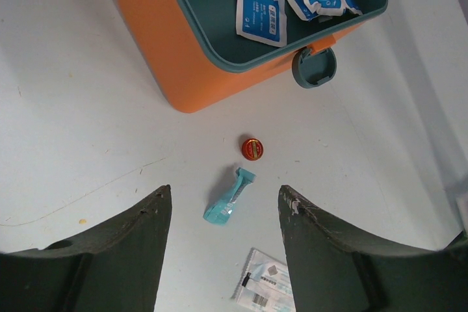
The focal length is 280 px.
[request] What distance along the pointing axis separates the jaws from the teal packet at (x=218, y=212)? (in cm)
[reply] 6.7
